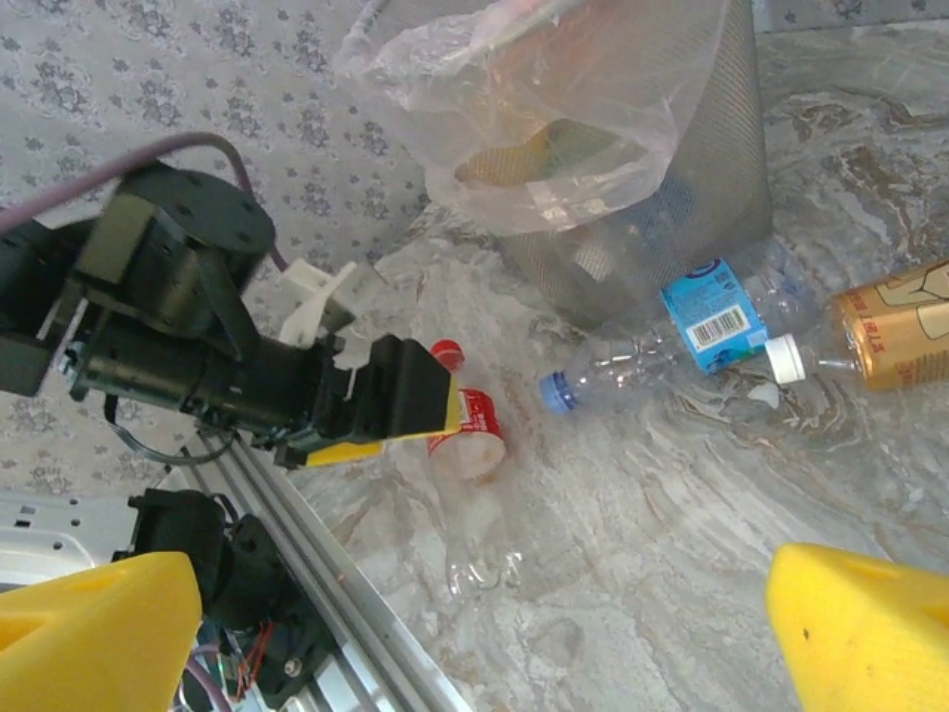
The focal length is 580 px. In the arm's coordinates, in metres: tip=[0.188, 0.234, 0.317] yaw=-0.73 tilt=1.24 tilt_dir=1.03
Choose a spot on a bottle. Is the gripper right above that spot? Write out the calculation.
Bottle: at (722, 318)
Going straight down, the gripper lands: below the picture
Error right in the picture: about 0.060 m
Error up in the picture: about 0.239 m
Picture right, in the arm's axes = (cos(yaw), sin(yaw)) = (cos(-0.73), sin(-0.73)) = (0.745, -0.667)
Picture up, in the arm's axes = (-sin(yaw), cos(yaw)) = (0.667, 0.745)
Move = error right * picture right + error up * picture up = 0.060 * (0.745, -0.667) + 0.239 * (0.667, 0.745) = (0.204, 0.138) m
Target = tip + move = (0.188, 0.234) + (0.204, 0.138) = (0.392, 0.372) m
Distance to move = sqrt(0.204^2 + 0.138^2) = 0.246 m
Lined up (within 0.02 m)? 0.246 >= 0.02, so no
